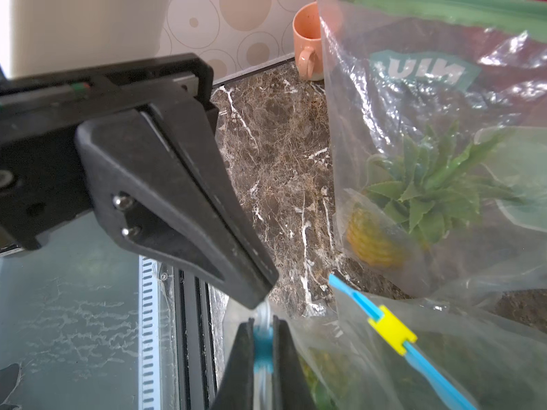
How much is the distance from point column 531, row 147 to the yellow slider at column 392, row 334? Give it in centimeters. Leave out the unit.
15

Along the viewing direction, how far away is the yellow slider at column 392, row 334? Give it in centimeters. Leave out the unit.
9

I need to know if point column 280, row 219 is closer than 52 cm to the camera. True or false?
true

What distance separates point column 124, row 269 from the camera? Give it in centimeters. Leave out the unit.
42

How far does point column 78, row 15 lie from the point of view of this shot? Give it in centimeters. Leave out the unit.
7

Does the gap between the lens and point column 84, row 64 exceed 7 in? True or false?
false

